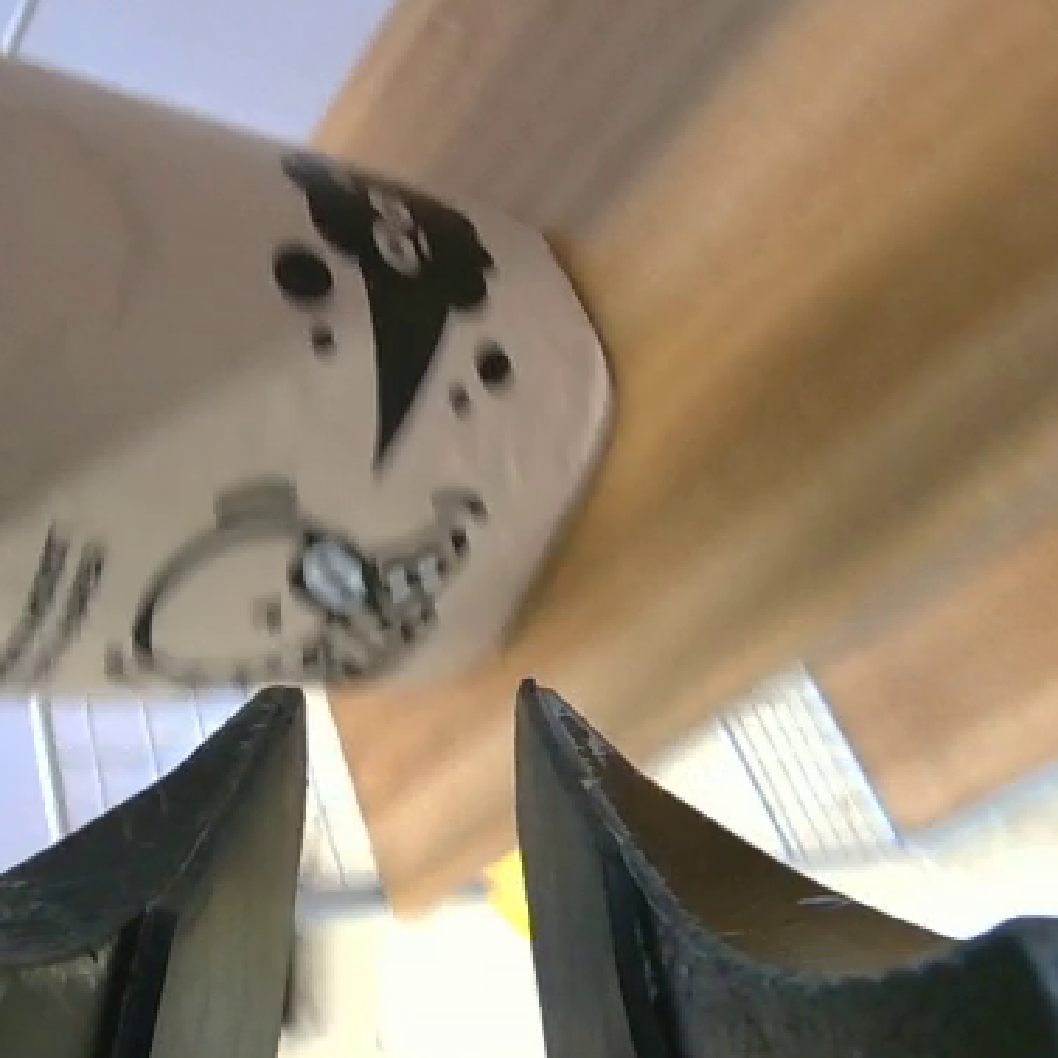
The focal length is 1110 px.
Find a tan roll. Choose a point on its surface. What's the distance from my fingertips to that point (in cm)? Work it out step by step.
Where the fingertips would meet: at (404, 708), depth ≈ 14.9 cm
Tan roll: at (169, 444), depth ≈ 14.4 cm
Ahead = object depth - fingertip depth = 14.4 - 14.9 = -0.5 cm
Right of the fingertips ≈ -3.0 cm
Down from the fingertips ≈ -3.5 cm
Distance = √(ahead² + right² + down²) = √((-0.5)² + (-3.0)² + (-3.5)²) = 4.6 cm
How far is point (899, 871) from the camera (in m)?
0.399
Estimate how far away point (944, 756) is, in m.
0.378
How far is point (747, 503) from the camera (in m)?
0.173
